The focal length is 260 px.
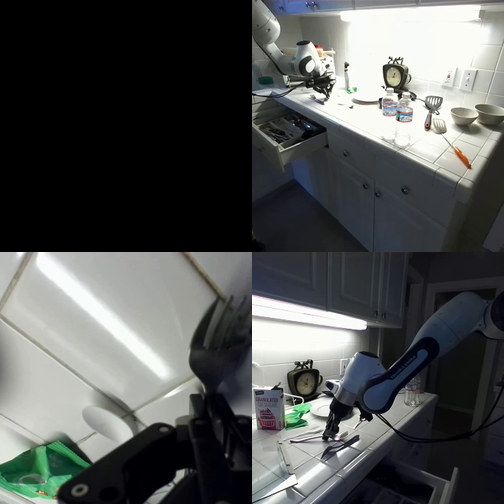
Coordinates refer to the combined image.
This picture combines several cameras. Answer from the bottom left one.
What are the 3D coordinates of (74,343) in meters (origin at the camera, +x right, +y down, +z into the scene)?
(-0.032, -0.022, 0.171)

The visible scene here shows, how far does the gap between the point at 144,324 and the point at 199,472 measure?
88mm

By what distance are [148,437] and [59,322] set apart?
0.09 metres

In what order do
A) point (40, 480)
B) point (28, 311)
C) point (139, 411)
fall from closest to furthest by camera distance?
point (28, 311)
point (139, 411)
point (40, 480)

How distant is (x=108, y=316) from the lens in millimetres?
148

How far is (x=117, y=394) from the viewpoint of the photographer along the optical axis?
192mm

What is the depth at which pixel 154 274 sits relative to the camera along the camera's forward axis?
12.4cm

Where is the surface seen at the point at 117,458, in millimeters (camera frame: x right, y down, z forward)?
(-3, 31, 101)

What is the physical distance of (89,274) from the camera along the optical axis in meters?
0.14

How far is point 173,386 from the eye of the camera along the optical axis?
0.556 ft

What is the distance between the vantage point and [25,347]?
18.7 centimetres

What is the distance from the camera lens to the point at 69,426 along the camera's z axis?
24.1cm

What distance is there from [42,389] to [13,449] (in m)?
0.13

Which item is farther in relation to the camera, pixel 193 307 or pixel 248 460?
pixel 193 307

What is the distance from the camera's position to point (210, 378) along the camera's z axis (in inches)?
5.53

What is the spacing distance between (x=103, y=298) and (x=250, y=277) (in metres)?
0.07

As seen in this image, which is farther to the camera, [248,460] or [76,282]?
[76,282]
